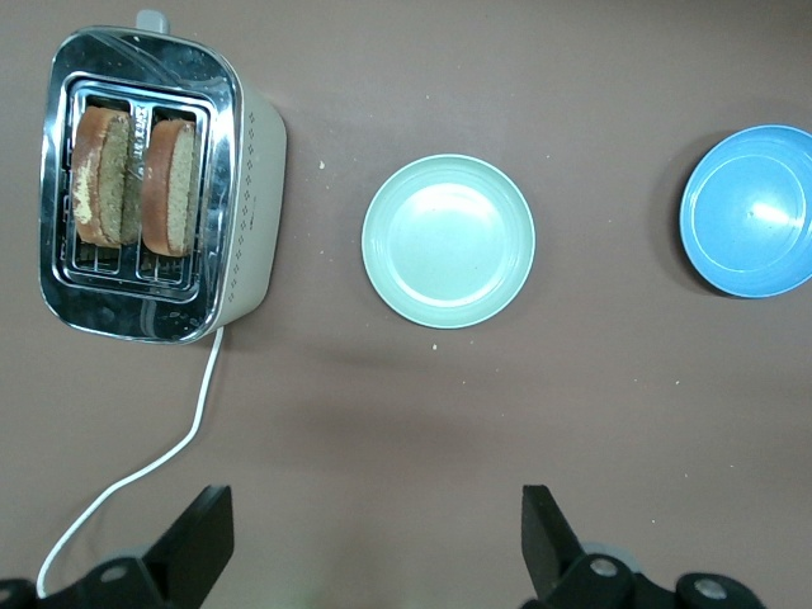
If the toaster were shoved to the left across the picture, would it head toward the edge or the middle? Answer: the edge
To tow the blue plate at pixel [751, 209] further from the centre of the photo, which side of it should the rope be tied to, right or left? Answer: right
